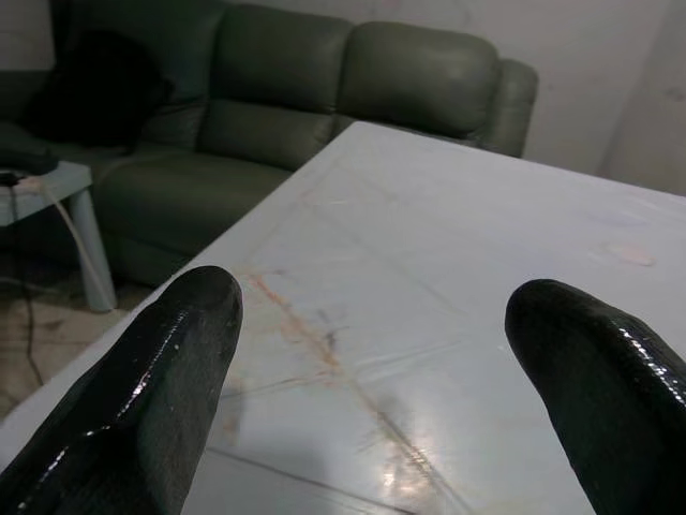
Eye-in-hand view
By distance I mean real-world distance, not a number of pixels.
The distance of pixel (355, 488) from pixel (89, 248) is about 113.5 centimetres.
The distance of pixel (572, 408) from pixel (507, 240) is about 39.8 centimetres.
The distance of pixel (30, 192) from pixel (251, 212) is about 77.3 centimetres.
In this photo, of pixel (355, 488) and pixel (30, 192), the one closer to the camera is pixel (355, 488).
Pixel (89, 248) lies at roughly 110.4 centimetres from the camera.
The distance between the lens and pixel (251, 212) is 41.3 centimetres.
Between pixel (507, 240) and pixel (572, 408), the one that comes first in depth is pixel (572, 408).
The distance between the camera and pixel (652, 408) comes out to 6.1 centimetres.
